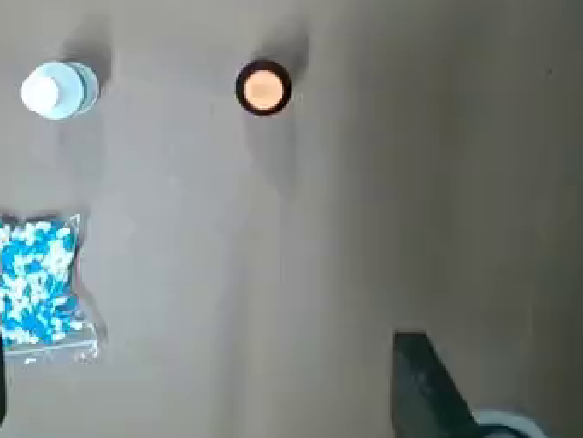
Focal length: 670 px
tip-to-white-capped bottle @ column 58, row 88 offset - Left 13.5 cm, up 3.6 cm, forward 35.9 cm
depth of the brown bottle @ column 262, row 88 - 49.7 cm
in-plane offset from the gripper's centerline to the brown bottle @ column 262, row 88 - Right 2.1 cm, up 3.6 cm
